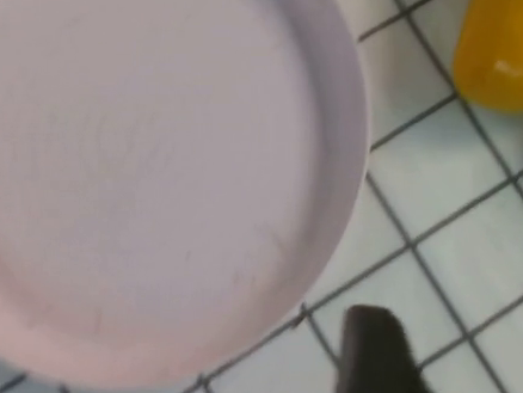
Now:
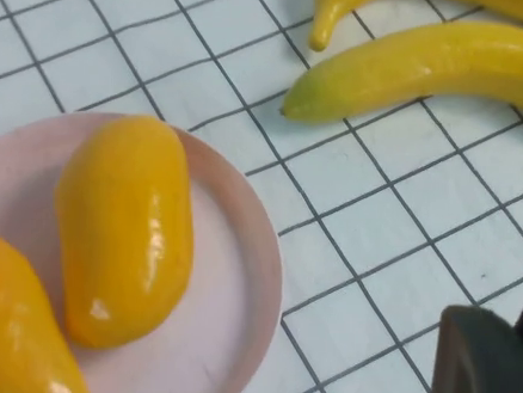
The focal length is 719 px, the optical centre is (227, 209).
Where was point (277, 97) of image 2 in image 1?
out of view
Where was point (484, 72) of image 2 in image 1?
out of view
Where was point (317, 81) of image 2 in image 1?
out of view
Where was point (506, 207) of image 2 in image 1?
out of view
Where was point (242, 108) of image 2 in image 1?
out of view
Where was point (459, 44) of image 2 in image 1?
out of view
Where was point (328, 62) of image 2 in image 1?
out of view
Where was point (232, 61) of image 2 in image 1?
out of view
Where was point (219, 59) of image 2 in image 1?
out of view
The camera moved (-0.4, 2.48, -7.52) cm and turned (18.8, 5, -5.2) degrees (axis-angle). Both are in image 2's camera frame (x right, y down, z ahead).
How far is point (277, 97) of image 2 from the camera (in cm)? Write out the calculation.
Same point in image 1: out of view, so can't triangulate
Depth by eye ~ 42.1 cm
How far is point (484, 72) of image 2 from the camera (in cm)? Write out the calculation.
Same point in image 1: out of view, so can't triangulate
Depth by eye ~ 40.1 cm
